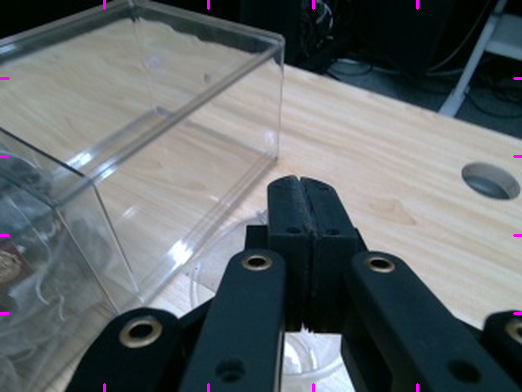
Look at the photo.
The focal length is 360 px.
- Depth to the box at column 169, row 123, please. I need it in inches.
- Looks like 7.0 inches.
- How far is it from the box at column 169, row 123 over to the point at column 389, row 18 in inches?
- Best guess: 69.4 inches.
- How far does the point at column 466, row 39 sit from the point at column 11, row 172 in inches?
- Straight line: 77.4 inches.
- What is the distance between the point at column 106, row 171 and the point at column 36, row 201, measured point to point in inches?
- Roughly 1.4 inches.
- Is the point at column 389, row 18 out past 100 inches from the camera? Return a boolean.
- false
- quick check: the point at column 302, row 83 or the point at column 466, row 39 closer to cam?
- I'd say the point at column 302, row 83.
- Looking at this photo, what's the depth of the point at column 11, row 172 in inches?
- About 6.3 inches from the camera.
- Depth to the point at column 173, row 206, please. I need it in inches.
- Close to 8.3 inches.
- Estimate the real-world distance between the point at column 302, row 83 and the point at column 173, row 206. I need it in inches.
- approx 10.9 inches
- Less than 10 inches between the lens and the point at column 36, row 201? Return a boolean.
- true
